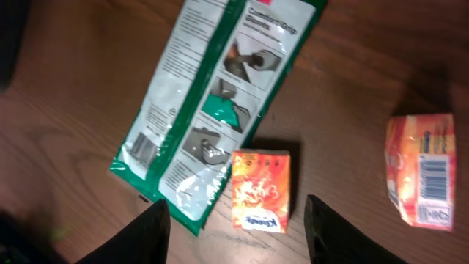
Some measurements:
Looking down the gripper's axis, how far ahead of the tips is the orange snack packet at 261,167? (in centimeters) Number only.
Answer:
11
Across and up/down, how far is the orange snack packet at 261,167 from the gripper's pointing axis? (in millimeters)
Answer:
25 right / 46 down
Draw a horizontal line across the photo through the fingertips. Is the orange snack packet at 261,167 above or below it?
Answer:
above
